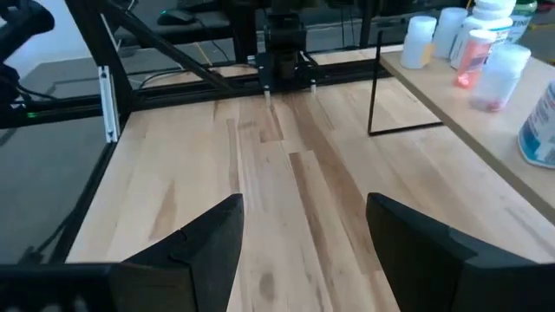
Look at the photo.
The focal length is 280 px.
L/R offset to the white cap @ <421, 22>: 16.2 cm right
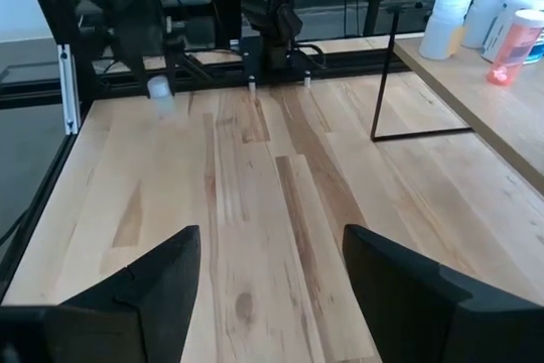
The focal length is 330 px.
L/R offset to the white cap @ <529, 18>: 23.9 cm right
